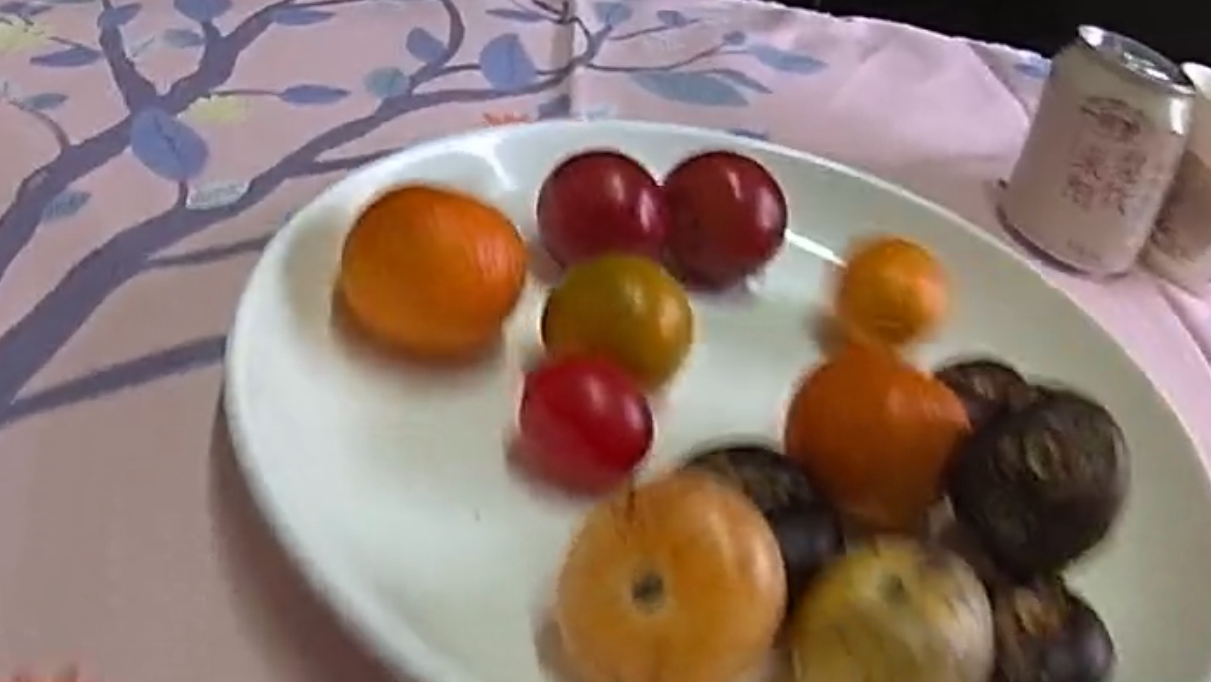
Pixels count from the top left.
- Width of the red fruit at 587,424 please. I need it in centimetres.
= 3.0
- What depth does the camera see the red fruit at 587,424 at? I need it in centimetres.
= 23.7
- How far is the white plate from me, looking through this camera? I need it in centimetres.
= 24.8
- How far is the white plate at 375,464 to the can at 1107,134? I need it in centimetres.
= 31.2
